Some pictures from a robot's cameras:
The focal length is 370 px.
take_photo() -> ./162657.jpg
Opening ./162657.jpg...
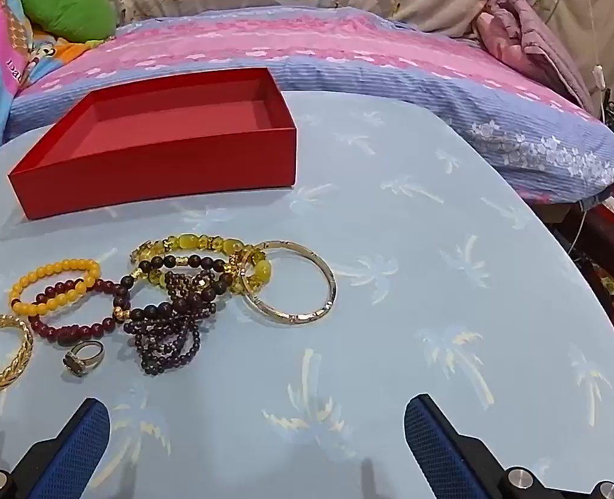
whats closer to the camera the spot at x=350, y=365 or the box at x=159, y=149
The spot at x=350, y=365
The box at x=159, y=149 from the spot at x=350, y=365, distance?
7.9 inches
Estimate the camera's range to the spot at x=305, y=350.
7.3 inches
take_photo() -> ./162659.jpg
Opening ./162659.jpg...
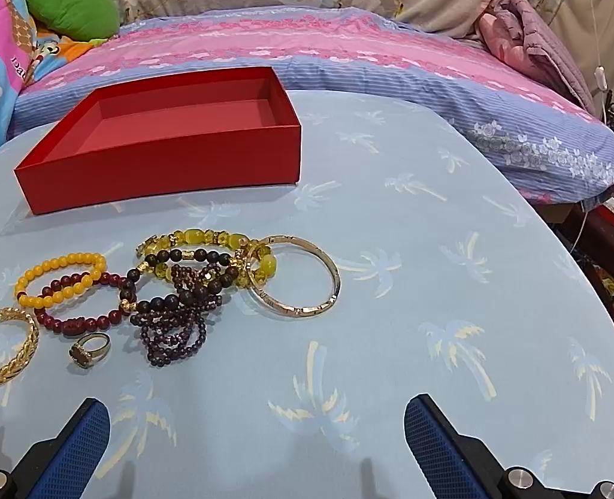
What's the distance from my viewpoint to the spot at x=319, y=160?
13.4 inches
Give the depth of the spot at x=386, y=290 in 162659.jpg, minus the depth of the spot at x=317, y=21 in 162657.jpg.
-30.5 inches
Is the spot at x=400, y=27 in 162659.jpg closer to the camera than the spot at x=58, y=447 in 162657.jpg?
No
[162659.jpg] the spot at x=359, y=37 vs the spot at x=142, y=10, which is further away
The spot at x=142, y=10
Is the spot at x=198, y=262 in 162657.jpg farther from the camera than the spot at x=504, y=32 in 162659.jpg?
No
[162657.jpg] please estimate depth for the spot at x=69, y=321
7.4 inches
